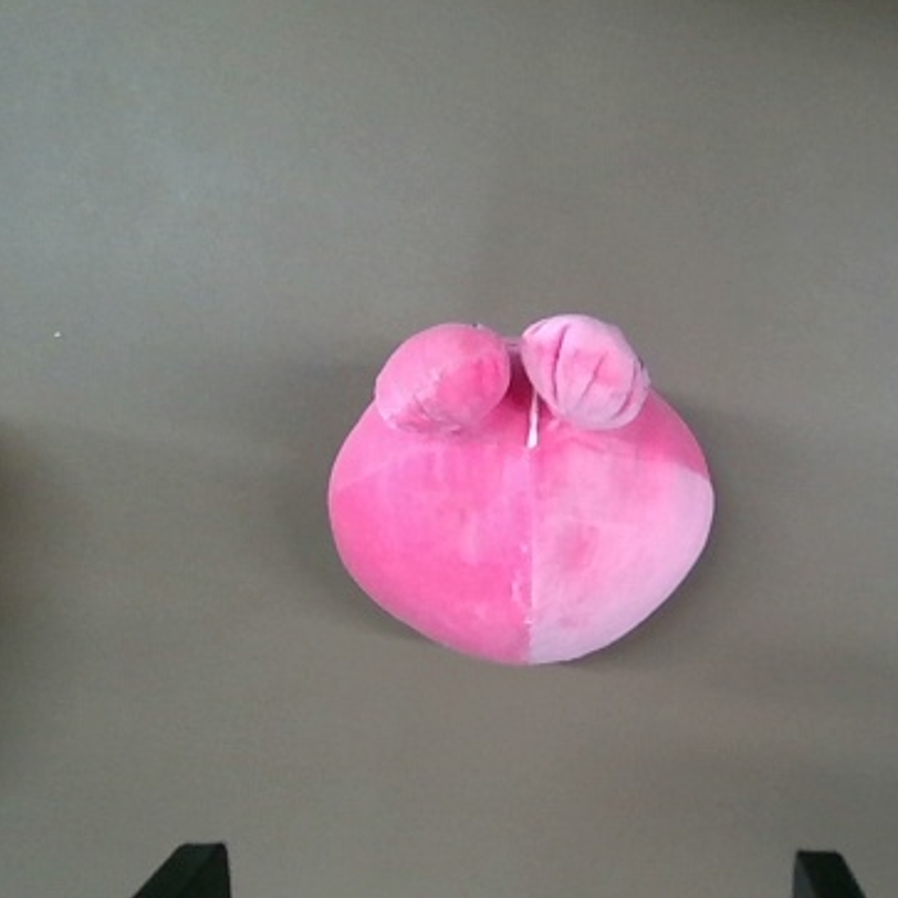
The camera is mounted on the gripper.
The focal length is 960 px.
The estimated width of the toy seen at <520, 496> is 18.6 cm.
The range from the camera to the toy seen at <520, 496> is 41.4 cm.
